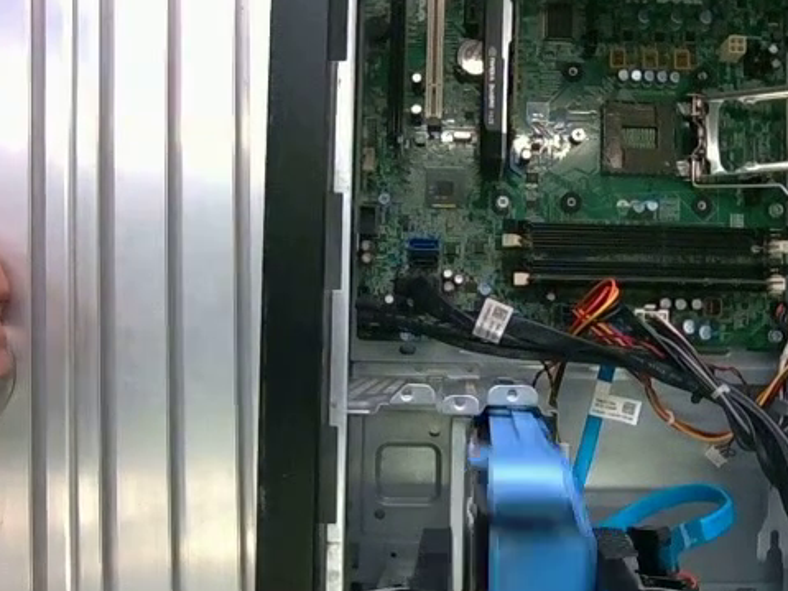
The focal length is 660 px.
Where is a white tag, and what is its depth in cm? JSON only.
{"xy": [609, 407], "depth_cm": 32.5}
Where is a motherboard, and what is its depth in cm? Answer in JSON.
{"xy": [537, 56], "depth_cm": 37.1}
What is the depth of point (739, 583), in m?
0.38
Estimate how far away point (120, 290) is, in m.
0.38
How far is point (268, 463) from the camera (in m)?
0.20
